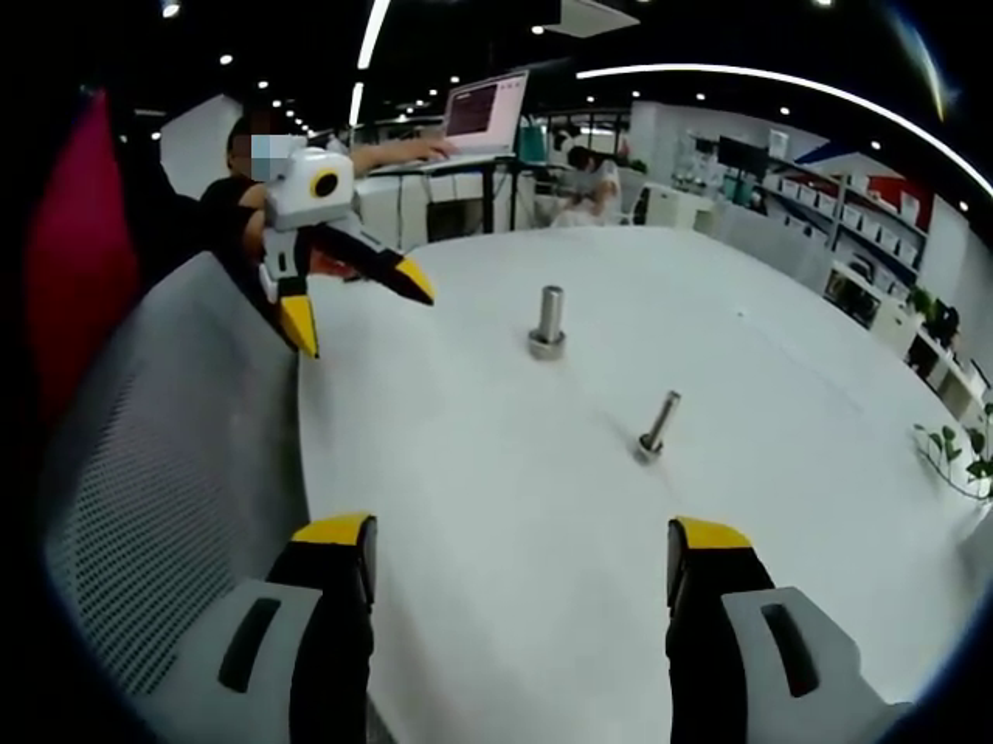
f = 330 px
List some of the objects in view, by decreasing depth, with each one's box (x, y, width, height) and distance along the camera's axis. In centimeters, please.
black monitor: [718, 136, 50, 41], 236.6 cm
silver laptop: [374, 71, 155, 103], 69.3 cm
metal bolt: [529, 285, 37, 76], 30.4 cm
metal bolt: [635, 391, 46, 72], 21.3 cm

